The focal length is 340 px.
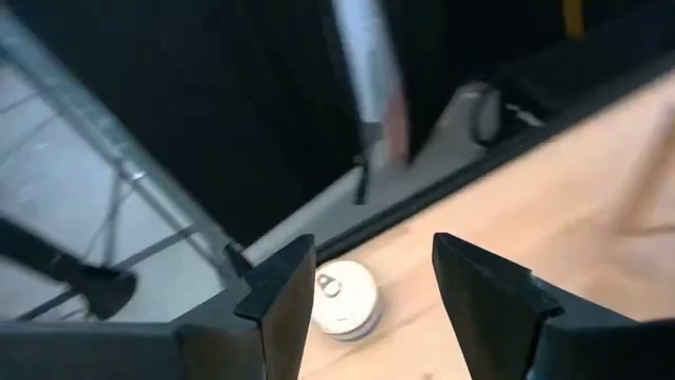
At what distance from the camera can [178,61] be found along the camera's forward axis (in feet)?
3.322

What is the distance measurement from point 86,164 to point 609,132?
318.7 cm

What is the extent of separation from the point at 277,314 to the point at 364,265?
387 mm

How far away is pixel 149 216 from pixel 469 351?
89.66 inches

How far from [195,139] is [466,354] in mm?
1225

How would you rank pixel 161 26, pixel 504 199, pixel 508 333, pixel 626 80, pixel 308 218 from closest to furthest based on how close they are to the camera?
pixel 508 333
pixel 504 199
pixel 626 80
pixel 161 26
pixel 308 218

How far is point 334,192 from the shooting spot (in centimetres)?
162.8

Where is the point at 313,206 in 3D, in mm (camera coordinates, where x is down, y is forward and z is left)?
(80, 1610, 111)

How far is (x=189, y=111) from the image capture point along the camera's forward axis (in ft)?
3.652

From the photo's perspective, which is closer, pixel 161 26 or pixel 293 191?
pixel 161 26

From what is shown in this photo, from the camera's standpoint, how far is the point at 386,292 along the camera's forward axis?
0.414 metres

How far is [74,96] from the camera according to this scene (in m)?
0.947

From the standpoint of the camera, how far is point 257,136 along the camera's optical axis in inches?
50.21

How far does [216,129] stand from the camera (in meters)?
1.190

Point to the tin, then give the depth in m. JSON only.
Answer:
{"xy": [343, 299], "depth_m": 0.391}

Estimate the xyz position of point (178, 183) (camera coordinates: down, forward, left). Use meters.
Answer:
(-0.023, 1.245, 0.578)

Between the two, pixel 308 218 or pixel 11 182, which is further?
pixel 11 182

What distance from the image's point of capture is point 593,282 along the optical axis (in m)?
0.356
